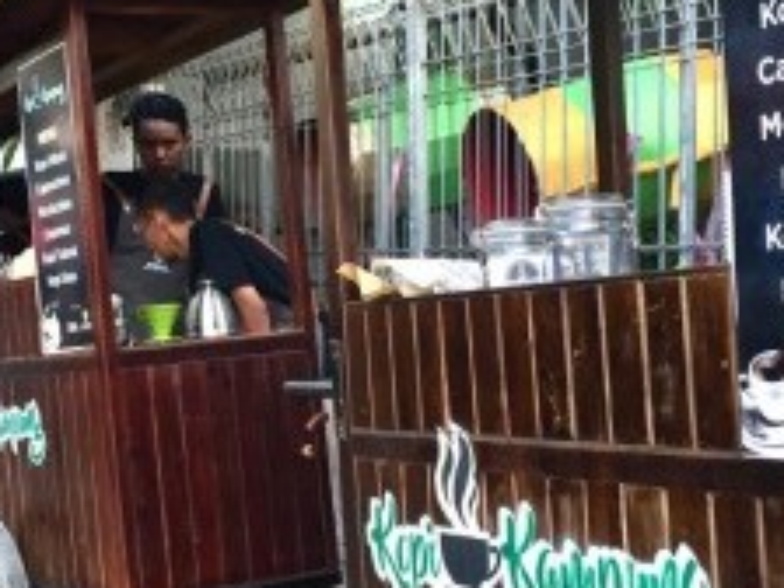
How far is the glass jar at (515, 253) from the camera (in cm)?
288.0
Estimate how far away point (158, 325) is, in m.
4.81
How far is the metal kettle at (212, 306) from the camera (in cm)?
478.9
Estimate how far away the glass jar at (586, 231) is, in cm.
280.9
